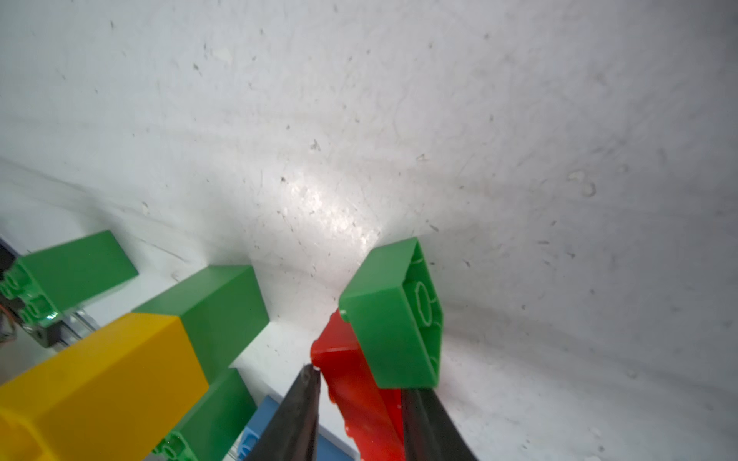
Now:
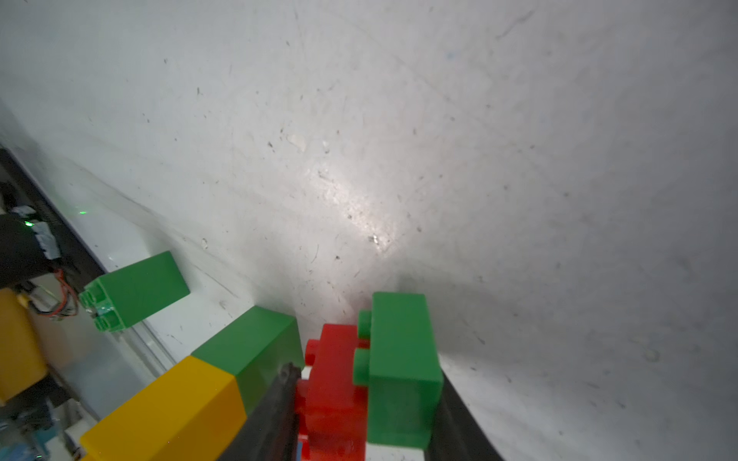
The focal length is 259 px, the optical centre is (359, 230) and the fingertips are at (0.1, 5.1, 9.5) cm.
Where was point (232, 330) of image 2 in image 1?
[179, 286]
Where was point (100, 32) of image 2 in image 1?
out of view
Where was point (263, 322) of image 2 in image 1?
[216, 274]
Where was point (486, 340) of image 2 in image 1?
[438, 226]
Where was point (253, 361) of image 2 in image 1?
[201, 302]
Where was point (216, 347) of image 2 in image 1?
[159, 301]
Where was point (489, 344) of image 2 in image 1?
[443, 229]
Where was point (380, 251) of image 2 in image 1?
[323, 158]
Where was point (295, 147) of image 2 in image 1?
[222, 62]
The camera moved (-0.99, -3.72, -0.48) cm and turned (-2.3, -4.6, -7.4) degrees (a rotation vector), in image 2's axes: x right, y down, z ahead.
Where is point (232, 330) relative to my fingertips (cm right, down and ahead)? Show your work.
Same point in image 1: (179, 286)
Lens distortion: small
Without the rotation = (179, 286) rotated by (2.3, 4.6, 7.4) degrees = (205, 252)
Shift in y = 252 - 330 = -78 px
Pixels from centre = 252 - 230 = 22 px
Depth = (focal length * move down - pixels from centre * move ahead) / shift = (259 * (-3.72) - 22 * (-0.48)) / (-78) = (-963.48 - (-10.56)) / (-78) = -952.92 / (-78) = 12.2 cm
Right of the camera ≈ -6.0 cm
Down from the camera ≈ 4.4 cm
From the fingertips = (right, down, depth) - fingertips = (-6.0, 4.4, 12.2) - (0.1, 5.1, 9.5) = (-6.1, -0.7, 2.7) cm
Would closing now pinch that exact spot? no
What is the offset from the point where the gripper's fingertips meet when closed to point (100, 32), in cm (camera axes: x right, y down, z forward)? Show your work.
Same point in image 1: out of view, so can't triangulate
Estimated depth ≈ 13.4 cm
Right of the camera ≈ -13.5 cm
Down from the camera ≈ -9.6 cm
From the fingertips = (right, down, depth) - fingertips = (-13.5, -9.6, 13.4) - (0.1, 5.1, 9.5) = (-13.6, -14.7, 3.9) cm
Would closing now pinch that exact spot? no
